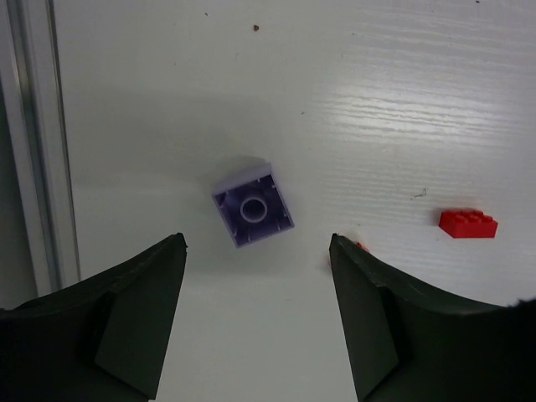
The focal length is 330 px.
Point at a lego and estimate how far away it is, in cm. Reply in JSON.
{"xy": [248, 198], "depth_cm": 15.6}
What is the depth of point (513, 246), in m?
0.20
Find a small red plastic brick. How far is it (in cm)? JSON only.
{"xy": [461, 224], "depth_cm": 17.6}
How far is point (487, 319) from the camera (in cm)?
4.3
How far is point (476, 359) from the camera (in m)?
0.05
